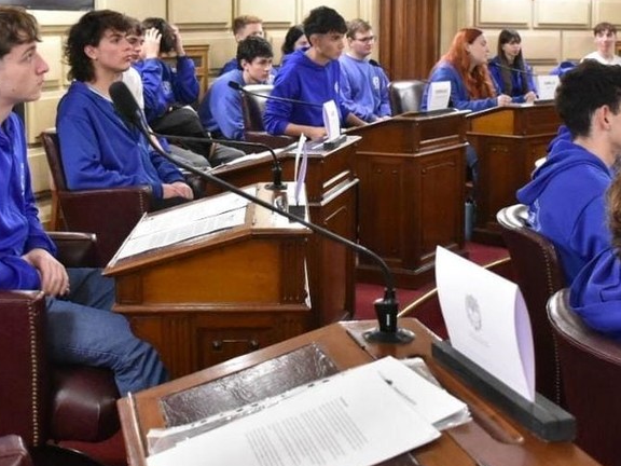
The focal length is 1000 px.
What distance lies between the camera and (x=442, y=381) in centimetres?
138

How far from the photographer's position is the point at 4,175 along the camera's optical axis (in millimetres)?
2553

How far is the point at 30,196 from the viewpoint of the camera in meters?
2.98

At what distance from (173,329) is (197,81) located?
15.1ft

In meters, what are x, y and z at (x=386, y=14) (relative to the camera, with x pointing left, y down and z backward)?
(-0.72, -2.05, -9.40)

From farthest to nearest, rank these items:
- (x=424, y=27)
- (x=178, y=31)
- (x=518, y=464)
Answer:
(x=424, y=27) > (x=178, y=31) > (x=518, y=464)

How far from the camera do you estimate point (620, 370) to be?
157 cm

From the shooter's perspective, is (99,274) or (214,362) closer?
(214,362)

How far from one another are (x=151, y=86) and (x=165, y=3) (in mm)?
1564

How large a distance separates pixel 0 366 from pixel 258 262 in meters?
0.64

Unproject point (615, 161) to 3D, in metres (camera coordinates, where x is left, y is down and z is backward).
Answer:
(-0.86, -0.20, -2.81)

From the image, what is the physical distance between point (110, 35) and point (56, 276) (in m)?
1.49

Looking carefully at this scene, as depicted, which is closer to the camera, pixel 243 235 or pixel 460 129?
pixel 243 235

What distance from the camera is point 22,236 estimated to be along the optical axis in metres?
2.56

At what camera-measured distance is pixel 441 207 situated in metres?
5.06

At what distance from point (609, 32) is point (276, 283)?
689 cm

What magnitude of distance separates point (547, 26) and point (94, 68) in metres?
7.40

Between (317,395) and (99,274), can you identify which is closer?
(317,395)

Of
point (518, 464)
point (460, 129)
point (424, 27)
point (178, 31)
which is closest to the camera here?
point (518, 464)

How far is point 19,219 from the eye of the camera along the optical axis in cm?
260

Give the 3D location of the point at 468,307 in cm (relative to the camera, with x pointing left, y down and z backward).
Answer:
(-20, 9, -125)

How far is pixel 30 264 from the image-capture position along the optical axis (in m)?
2.50

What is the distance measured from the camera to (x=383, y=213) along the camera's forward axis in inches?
193
